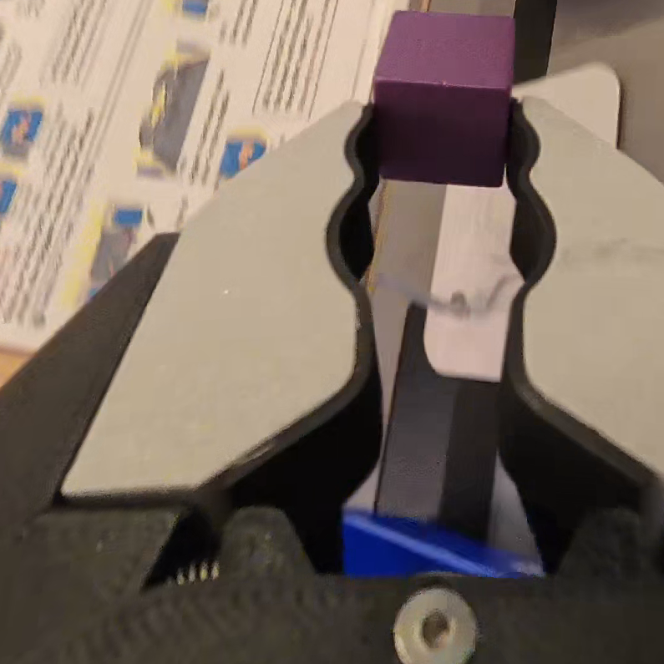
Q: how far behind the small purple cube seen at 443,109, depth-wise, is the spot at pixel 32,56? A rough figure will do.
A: ~30 cm
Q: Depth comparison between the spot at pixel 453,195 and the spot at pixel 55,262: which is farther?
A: The spot at pixel 453,195
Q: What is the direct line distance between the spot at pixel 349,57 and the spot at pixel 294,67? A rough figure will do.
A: ~3 cm
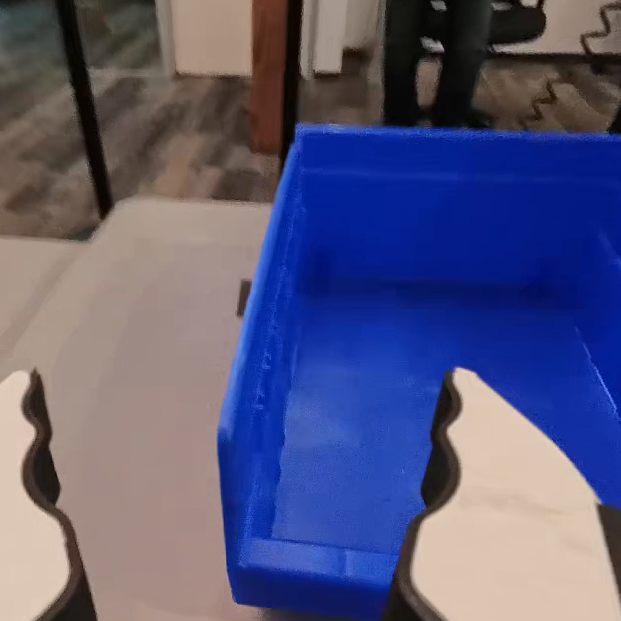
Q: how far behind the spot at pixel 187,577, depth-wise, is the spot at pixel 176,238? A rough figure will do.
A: ~26 cm
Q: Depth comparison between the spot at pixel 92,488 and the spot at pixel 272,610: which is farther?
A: The spot at pixel 92,488
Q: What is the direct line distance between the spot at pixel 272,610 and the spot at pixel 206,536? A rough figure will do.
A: ~5 cm
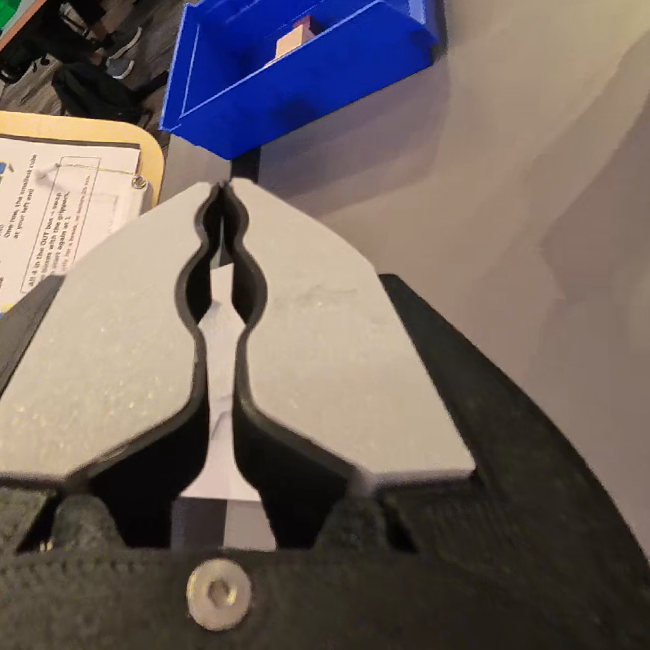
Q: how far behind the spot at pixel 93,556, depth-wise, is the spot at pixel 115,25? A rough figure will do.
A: ~299 cm
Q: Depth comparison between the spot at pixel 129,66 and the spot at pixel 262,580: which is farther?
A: The spot at pixel 129,66
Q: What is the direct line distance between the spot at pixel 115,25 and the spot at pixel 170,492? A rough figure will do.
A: ~386 cm
